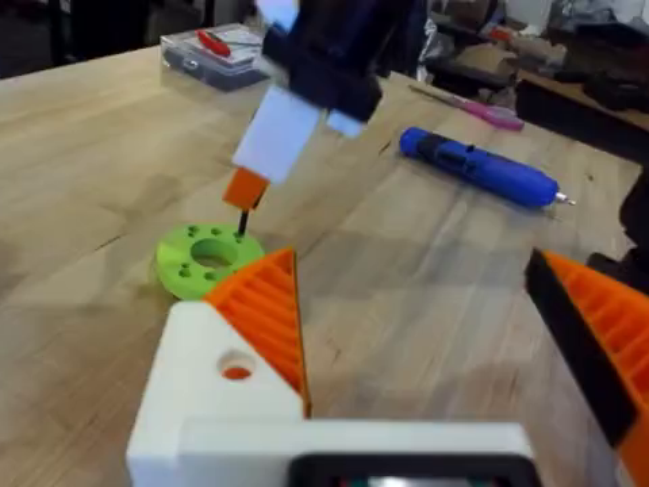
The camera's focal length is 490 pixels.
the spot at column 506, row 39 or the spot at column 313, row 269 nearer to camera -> spot at column 313, row 269
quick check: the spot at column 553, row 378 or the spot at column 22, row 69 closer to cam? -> spot at column 553, row 378
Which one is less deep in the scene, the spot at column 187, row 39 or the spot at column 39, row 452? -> spot at column 39, row 452
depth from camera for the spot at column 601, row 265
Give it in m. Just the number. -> 0.541
